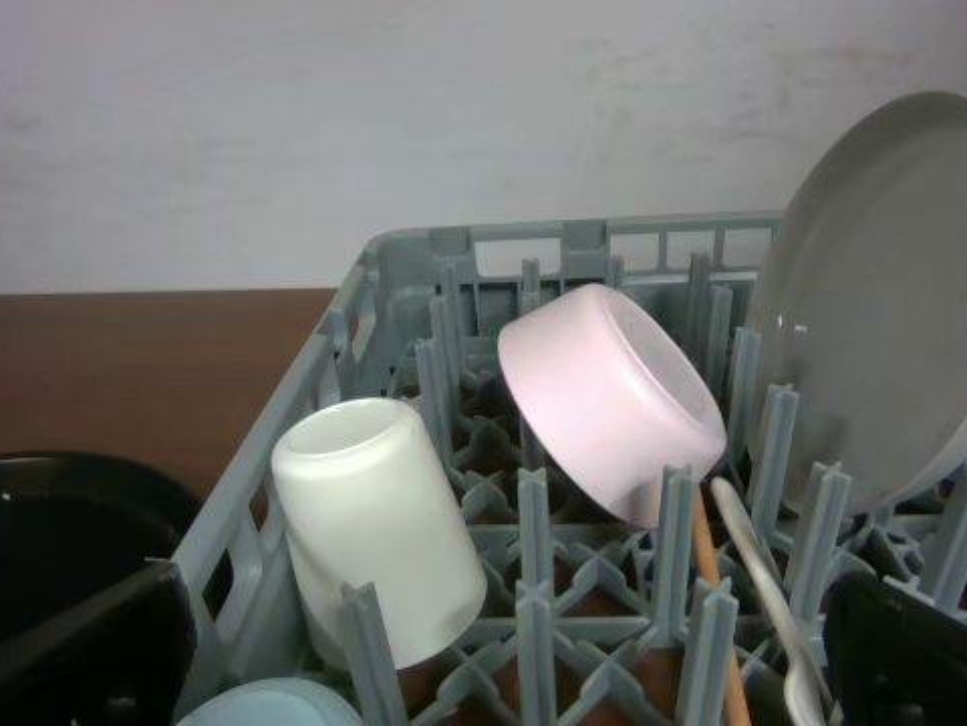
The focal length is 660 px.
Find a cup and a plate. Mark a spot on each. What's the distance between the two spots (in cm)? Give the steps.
Cup: pixel (377, 531), depth ≈ 22.5 cm
Plate: pixel (901, 295), depth ≈ 28.5 cm
Gap in the image plane ≈ 23.5 cm
Depth gap = 28.5 - 22.5 = 6.0 cm
Distance = sqrt(gap in the image plane^2 + depth gap^2) = sqrt(23.5^2 + 6.0^2) = 24.3 cm
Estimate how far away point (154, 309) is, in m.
0.630
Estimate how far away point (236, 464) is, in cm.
23.7
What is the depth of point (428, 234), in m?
0.463
